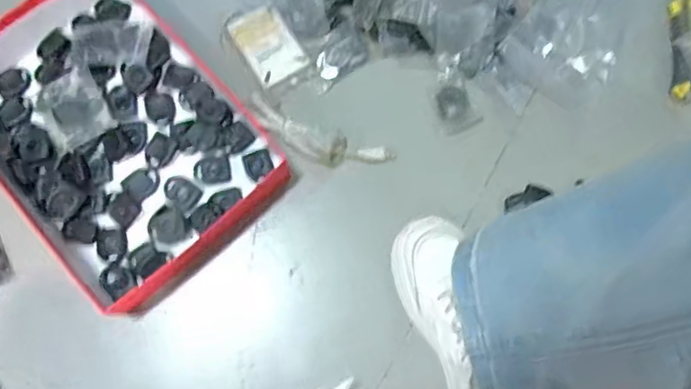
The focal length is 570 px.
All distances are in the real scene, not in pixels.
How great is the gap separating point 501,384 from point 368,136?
0.309 meters

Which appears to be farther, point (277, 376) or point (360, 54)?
point (360, 54)

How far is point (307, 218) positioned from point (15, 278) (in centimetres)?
31.0

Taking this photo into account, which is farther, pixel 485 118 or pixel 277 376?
pixel 485 118

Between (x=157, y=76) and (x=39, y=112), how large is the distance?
0.438ft

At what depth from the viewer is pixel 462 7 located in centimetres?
62.8

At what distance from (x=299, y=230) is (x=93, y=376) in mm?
260

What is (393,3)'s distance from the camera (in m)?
0.645

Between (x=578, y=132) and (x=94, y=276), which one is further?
(x=578, y=132)

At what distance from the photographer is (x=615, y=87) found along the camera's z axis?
655 mm

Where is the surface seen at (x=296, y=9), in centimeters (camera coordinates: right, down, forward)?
(-5.6, -21.1, 65.1)

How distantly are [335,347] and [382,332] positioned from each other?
2.09 inches

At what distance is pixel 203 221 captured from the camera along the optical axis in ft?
1.996

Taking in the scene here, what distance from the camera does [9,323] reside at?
0.587 m

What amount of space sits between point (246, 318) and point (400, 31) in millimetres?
363

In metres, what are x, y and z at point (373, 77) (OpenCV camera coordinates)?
(0.032, -0.134, 0.654)

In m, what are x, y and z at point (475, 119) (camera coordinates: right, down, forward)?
(0.148, -0.085, 0.649)

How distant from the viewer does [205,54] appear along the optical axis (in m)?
0.642

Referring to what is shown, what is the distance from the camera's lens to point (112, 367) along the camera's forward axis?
0.594 m

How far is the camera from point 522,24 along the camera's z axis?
644 mm

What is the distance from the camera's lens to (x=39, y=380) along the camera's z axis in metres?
0.580
